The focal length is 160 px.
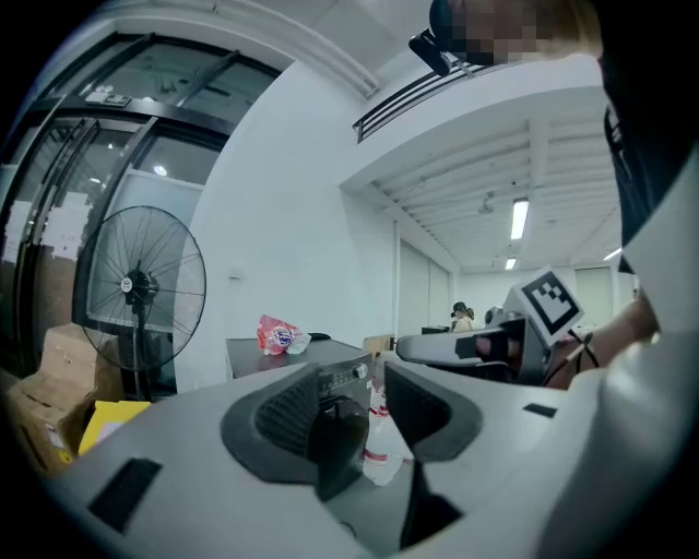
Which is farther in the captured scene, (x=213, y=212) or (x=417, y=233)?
(x=417, y=233)

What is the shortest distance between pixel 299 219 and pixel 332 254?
1.535 ft

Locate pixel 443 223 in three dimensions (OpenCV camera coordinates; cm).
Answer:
(173.4, -107.6, 275.4)

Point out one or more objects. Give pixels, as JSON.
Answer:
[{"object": "washing machine", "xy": [317, 366]}]

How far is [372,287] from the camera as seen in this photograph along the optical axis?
2.055m

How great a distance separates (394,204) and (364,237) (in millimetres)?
885

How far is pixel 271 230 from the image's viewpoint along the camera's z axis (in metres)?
1.231

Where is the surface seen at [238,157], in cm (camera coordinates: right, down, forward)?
(-94.6, -103.4, 102.7)

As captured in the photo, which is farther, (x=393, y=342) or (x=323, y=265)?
(x=393, y=342)

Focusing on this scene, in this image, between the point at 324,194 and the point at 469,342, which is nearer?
the point at 469,342

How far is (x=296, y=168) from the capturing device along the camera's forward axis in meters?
1.399

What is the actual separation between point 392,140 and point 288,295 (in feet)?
5.605

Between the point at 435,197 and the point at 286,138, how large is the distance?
6.876 feet

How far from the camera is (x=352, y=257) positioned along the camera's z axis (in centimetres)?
184.1

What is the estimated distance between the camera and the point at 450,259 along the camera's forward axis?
4.150 metres

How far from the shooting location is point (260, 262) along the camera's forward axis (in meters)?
1.162

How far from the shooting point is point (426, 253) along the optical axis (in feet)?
11.747

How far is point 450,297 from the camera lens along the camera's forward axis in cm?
431.7
